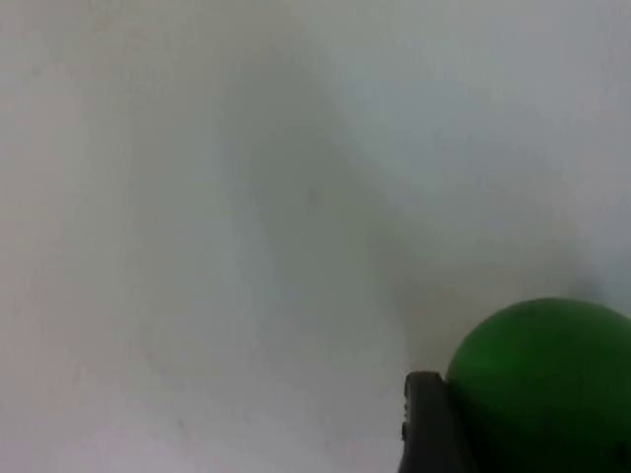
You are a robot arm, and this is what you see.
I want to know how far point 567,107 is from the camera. 135 mm
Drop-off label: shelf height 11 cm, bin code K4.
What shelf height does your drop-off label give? The label gives a shelf height of 11 cm.
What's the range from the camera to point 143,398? 139 mm
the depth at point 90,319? 137 mm
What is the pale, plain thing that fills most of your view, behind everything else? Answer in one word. Surface
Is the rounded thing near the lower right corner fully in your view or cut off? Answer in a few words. Cut off by the edge
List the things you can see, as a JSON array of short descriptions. ["green rounded object", "black object, perhaps a gripper finger", "pale plain surface"]
